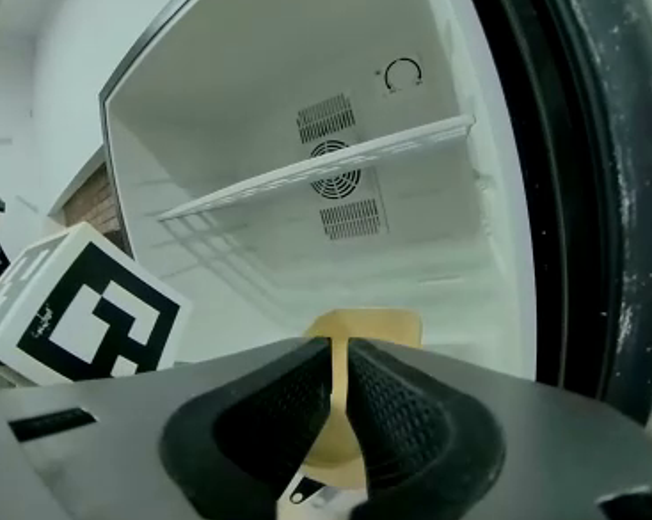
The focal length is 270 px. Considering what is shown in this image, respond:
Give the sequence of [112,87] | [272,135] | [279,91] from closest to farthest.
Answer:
[112,87] < [279,91] < [272,135]

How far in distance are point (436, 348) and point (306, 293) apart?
0.23m

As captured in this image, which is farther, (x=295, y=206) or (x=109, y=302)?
(x=295, y=206)

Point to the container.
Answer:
(370,330)

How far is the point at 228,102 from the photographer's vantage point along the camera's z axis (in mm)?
339

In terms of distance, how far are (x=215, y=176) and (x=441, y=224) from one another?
0.35 m

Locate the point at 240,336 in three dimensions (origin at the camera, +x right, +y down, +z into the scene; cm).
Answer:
(-13.7, 12.6, 43.0)

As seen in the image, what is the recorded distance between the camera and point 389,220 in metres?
0.36

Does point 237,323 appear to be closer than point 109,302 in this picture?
No

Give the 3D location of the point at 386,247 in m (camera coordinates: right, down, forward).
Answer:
(0.086, -0.017, 0.375)

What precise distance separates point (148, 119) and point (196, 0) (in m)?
0.20

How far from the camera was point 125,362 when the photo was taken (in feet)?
0.31

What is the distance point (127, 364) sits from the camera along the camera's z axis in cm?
9.6

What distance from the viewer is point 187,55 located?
8.23 inches

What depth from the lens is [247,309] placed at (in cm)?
44.7

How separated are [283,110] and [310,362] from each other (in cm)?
38.7

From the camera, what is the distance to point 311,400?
10.1cm

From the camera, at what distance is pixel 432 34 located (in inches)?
9.32
